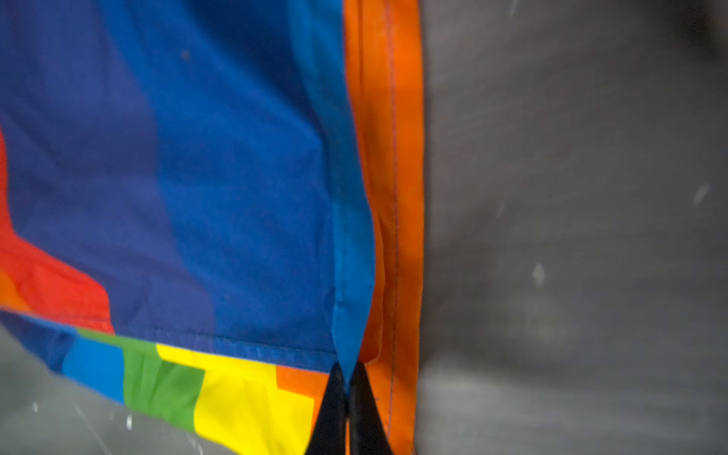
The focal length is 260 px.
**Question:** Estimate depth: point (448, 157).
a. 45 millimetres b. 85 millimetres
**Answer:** b

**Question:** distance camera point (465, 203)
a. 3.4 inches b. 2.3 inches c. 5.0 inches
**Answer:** a

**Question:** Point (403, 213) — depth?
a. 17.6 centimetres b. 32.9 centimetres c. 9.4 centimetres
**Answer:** c

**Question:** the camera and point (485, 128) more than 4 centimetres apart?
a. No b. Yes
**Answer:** b

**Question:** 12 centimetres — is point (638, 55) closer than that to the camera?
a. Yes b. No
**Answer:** a

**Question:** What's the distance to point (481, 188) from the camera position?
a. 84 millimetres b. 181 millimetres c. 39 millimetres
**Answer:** a

